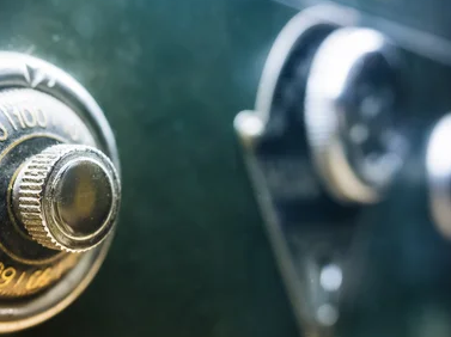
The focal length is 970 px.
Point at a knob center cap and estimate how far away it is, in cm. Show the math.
Position in the image: (67, 197)
Endpoints: (48, 246), (87, 146)
Size in pixels = √((87 − 48)² + (246 − 146)²) = 107 px
Physical size ≈ 3.0 cm
Depth = focal length × physical size / size in pixels = 970 × 3.0 / 107 = 27.2 cm
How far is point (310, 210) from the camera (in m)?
0.394
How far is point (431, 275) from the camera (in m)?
0.493
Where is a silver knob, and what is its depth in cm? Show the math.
Position in the image: (354, 114)
Endpoints: (352, 28), (357, 202)
Size in pixels = √((357 − 352)² + (202 − 28)²) = 174 px
Physical size ≈ 6.9 cm
Depth = focal length × physical size / size in pixels = 970 × 6.9 / 174 = 38.5 cm
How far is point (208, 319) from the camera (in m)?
0.352
